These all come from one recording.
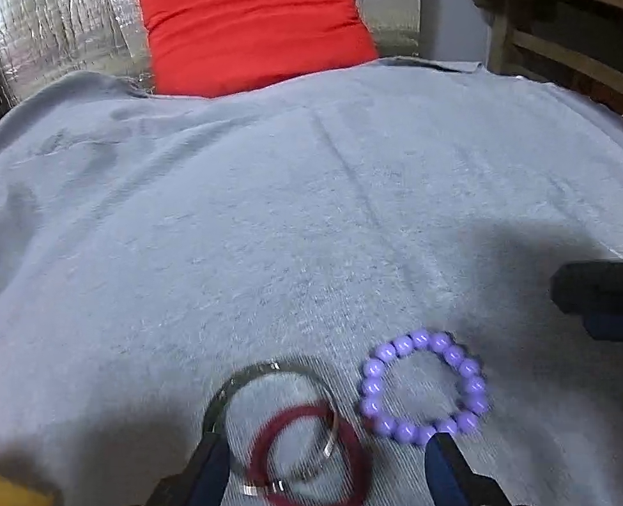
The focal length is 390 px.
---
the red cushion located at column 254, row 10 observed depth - 622 mm
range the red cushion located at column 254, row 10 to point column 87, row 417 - 701 mm
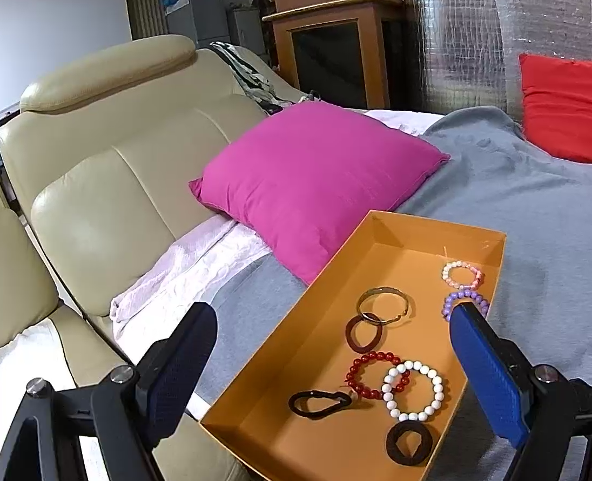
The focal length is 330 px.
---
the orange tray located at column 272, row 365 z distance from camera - 347 mm
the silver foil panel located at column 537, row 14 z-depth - 668 mm
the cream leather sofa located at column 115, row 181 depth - 583 mm
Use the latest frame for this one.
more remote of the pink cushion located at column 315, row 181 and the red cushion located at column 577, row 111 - the red cushion
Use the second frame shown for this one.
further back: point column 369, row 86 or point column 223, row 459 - point column 369, row 86
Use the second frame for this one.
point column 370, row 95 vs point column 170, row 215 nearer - point column 170, row 215
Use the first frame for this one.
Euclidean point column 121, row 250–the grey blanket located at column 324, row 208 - 154 mm
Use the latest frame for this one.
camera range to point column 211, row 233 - 652 mm
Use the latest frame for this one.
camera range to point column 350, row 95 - 1071 mm
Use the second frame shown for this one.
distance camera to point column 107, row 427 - 61 mm
